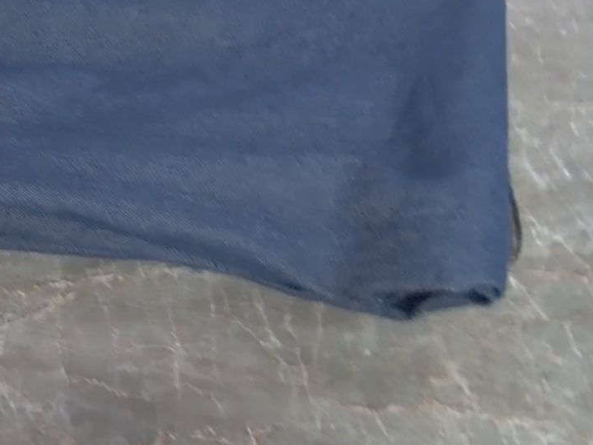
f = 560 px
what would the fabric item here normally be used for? Probably wearing as clothing
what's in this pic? A piece of blue fabric, possibly a garment, lies on a grey, stone-like surface with pale veins.
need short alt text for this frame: Blue cloth with a curled lower corner on a grey marbled surface.
Compare the depth of the point @ 160,94 and the spot at pixel 191,400. Which is farther? Reply in plain English. Seen from the camera, of the point @ 160,94 and the spot at pixel 191,400 the further one is the point @ 160,94.
